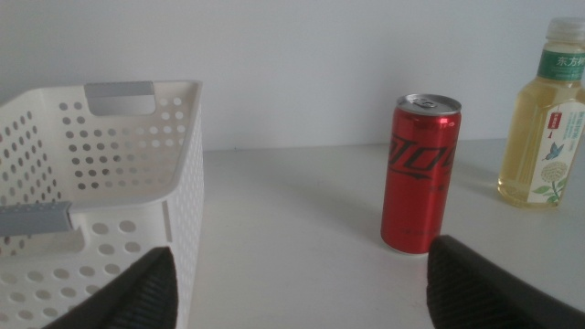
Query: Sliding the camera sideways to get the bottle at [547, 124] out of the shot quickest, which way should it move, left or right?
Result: Left.
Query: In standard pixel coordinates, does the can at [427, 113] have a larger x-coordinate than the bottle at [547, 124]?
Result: No.
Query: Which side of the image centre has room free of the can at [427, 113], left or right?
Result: Left.
